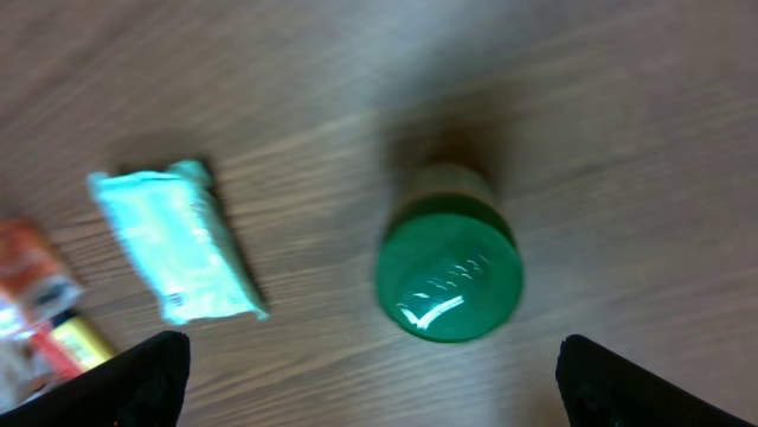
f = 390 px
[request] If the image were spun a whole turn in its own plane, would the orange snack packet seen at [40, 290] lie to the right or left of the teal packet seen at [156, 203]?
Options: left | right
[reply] left
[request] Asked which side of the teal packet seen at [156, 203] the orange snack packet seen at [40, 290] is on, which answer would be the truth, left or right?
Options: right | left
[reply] left
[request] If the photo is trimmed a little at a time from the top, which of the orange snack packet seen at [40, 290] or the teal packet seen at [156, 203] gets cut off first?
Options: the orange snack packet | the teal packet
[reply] the teal packet
